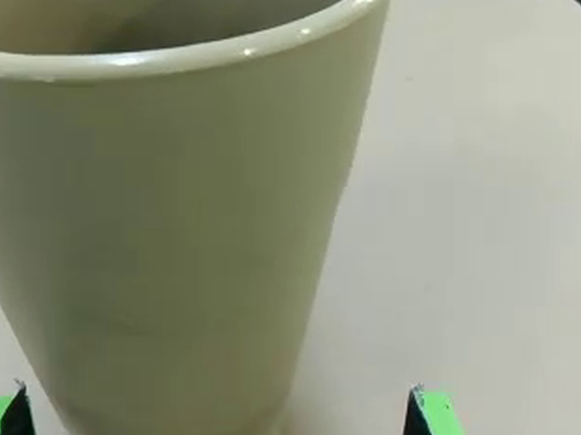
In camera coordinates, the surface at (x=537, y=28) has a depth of 17 inches.
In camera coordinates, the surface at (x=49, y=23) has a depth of 6 inches.
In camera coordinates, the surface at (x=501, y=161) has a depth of 13 inches.
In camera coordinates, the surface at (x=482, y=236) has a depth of 11 inches.
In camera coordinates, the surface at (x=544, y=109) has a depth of 14 inches.
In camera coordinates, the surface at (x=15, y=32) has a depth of 5 inches.
